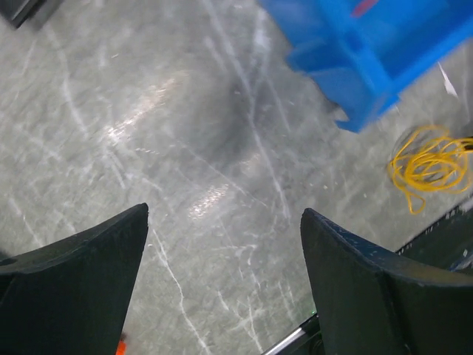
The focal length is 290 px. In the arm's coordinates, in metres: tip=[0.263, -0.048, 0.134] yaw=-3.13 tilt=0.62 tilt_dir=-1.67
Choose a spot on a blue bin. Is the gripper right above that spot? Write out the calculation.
Blue bin: pixel (363, 49)
Spot straight below the gripper: (220, 163)
Gap right in the image ≈ 0.071 m
Gap up in the image ≈ 0.082 m
Image right, in the arm's axes = (cos(yaw), sin(yaw)) = (cos(-3.13), sin(-3.13)) = (-1.000, -0.012)
Image up, in the arm's axes = (-sin(yaw), cos(yaw)) = (0.012, -1.000)
Move = gap right * image right + gap up * image up = 0.071 * (-1.000, -0.012) + 0.082 * (0.012, -1.000) = (-0.070, -0.083) m
Goal = tip + move = (0.263, -0.048) + (-0.070, -0.083) = (0.193, -0.131) m
Distance to move = sqrt((-0.070)^2 + (-0.083)^2) = 0.109 m
Lined up (within 0.02 m)? 0.109 >= 0.02, so no
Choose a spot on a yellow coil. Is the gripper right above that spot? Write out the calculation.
Yellow coil: pixel (434, 166)
Spot straight below the gripper: (220, 163)
Gap right in the image ≈ 0.217 m
Gap up in the image ≈ -0.006 m
Image right, in the arm's axes = (cos(yaw), sin(yaw)) = (cos(-3.13), sin(-3.13)) = (-1.000, -0.012)
Image up, in the arm's axes = (-sin(yaw), cos(yaw)) = (0.012, -1.000)
Move = gap right * image right + gap up * image up = 0.217 * (-1.000, -0.012) + (-0.006) * (0.012, -1.000) = (-0.217, 0.003) m
Goal = tip + move = (0.263, -0.048) + (-0.217, 0.003) = (0.046, -0.045) m
Distance to move = sqrt((-0.217)^2 + 0.003^2) = 0.217 m
Lined up (within 0.02 m)? 0.217 >= 0.02, so no
